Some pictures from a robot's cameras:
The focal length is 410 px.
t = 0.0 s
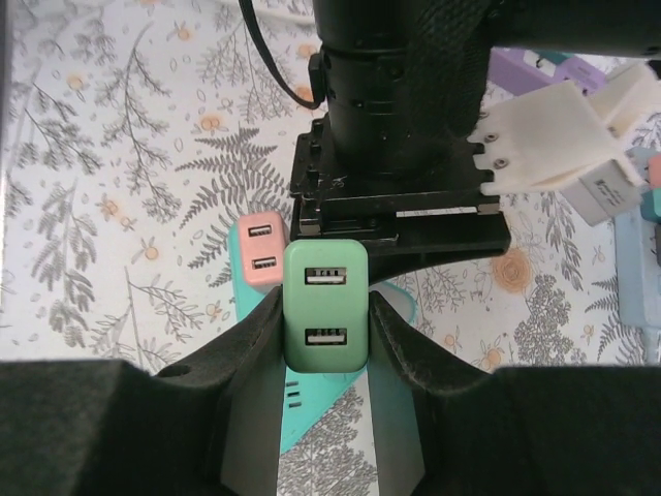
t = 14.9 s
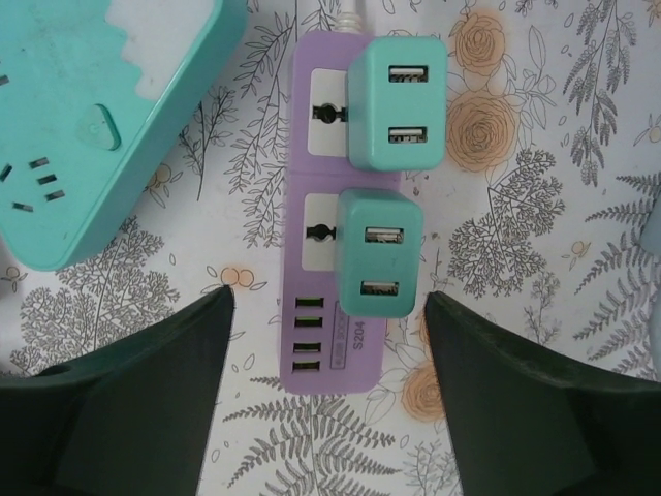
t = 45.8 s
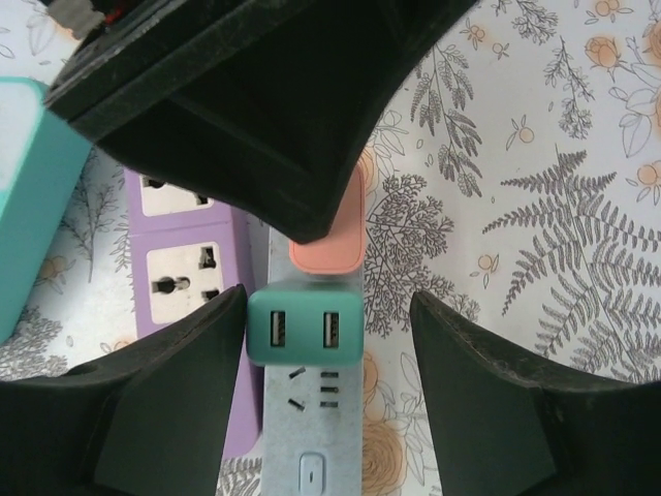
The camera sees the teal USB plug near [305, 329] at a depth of 5.4 in.
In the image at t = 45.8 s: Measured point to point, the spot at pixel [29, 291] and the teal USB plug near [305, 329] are 6.4 in apart.
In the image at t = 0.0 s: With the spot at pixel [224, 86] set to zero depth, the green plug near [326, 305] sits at -7.9 in.
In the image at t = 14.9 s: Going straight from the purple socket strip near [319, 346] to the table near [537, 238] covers 5.4 in.
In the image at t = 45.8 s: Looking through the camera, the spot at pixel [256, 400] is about 7.0 in away.
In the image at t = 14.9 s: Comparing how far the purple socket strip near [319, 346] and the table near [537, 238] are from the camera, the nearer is the purple socket strip.
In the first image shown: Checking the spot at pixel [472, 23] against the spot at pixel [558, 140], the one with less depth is the spot at pixel [472, 23].
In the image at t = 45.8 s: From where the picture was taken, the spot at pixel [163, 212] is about 7.4 in away.
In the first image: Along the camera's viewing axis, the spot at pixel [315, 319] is 4.4 in out.
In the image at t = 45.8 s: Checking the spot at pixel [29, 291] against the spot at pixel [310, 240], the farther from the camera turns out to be the spot at pixel [29, 291].
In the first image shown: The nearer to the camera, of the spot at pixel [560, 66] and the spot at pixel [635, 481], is the spot at pixel [635, 481].
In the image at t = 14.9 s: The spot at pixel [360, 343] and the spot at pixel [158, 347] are 4.5 in apart.
